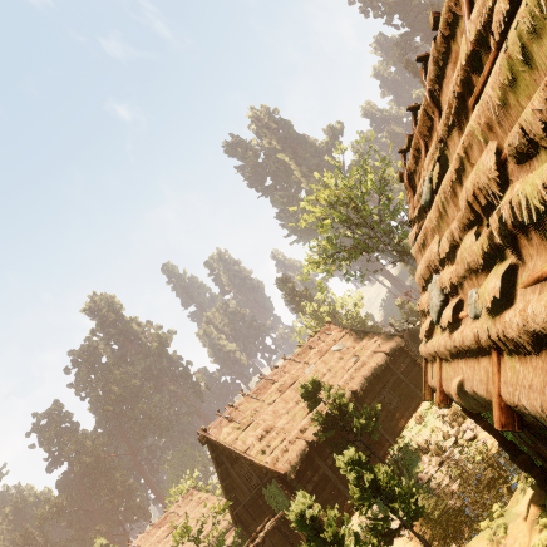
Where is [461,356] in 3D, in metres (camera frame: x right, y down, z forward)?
(3.45, 1.47, 7.35)

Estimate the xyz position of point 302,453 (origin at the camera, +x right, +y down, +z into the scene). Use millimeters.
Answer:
(1573, 8583, 20886)

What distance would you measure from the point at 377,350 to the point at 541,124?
80.4ft

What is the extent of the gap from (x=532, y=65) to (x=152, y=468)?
91841 millimetres

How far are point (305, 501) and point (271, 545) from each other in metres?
15.1

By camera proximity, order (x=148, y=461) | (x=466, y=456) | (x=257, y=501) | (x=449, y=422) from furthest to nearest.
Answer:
(x=148, y=461)
(x=257, y=501)
(x=449, y=422)
(x=466, y=456)

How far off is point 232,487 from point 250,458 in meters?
5.72

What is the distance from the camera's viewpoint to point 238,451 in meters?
22.2

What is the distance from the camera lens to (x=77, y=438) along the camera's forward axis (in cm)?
7246

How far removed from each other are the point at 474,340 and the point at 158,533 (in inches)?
1580

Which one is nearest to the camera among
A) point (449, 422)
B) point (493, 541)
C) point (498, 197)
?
point (498, 197)

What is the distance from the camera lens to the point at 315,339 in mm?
30200

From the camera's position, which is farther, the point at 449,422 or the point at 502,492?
the point at 449,422

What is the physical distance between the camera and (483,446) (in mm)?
16132

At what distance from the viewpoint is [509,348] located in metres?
4.67

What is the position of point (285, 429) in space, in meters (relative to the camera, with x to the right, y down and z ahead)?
(0.78, 8.09, 22.65)

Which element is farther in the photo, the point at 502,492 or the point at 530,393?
the point at 502,492

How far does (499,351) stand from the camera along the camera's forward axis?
5.20m

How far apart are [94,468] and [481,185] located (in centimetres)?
7982

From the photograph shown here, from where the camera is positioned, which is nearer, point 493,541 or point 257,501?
point 493,541

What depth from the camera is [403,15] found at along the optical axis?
6938 cm

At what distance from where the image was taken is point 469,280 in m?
6.31

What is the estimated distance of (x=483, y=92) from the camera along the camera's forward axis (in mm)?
4585
